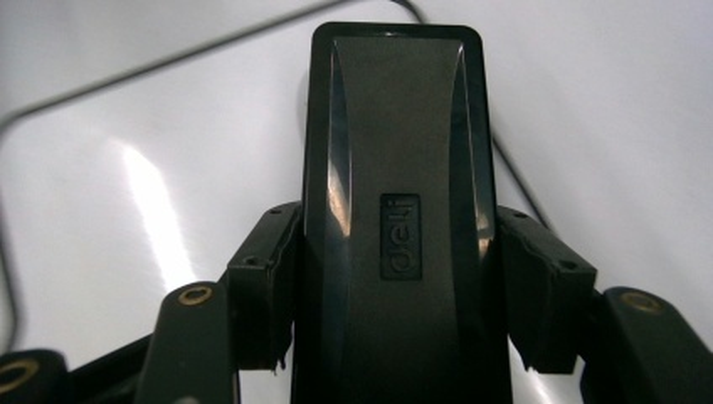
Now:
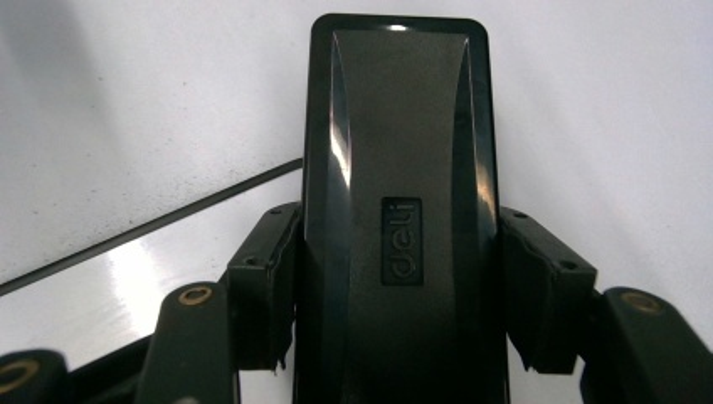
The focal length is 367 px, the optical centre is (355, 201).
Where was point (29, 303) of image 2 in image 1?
[148, 91]
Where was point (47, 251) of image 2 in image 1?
[161, 58]
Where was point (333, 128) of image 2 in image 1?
moved
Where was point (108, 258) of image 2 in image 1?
[207, 62]
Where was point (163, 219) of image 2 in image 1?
[250, 37]
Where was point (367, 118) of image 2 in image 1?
moved
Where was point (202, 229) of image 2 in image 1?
[281, 44]
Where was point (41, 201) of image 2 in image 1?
[155, 25]
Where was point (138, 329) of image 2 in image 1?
[230, 111]
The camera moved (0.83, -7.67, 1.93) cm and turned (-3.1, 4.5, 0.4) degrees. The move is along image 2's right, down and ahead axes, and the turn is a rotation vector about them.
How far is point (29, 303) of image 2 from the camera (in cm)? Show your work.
Match in image 1: (148, 91)
Lens distortion: small
With the camera's turn undone = (148, 91) rotated by (3.1, -4.5, -0.4) degrees = (103, 64)
Parallax in y = 64 − 303 = -239 px
Pixels from centre = 64 − 201 = -137 px
Depth = (focal length × move down − pixels from centre × move ahead) ÷ parallax = (367 × (-7.67) − (-137) × 1.93) ÷ (-239) = (-2814.89 − (-264.41)) ÷ (-239) = -2550.48 ÷ (-239) = 10.7 cm
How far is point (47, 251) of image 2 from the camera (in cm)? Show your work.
Match in image 1: (161, 58)
Lens distortion: small
With the camera's turn undone = (161, 58) rotated by (3.1, -4.5, -0.4) degrees = (116, 29)
Parallax in y = 29 − 251 = -222 px
Pixels from centre = 29 − 201 = -172 px
Depth = (focal length × move down − pixels from centre × move ahead) ÷ parallax = (367 × (-7.67) − (-172) × 1.93) ÷ (-222) = (-2814.89 − (-331.96)) ÷ (-222) = -2482.93 ÷ (-222) = 11.2 cm
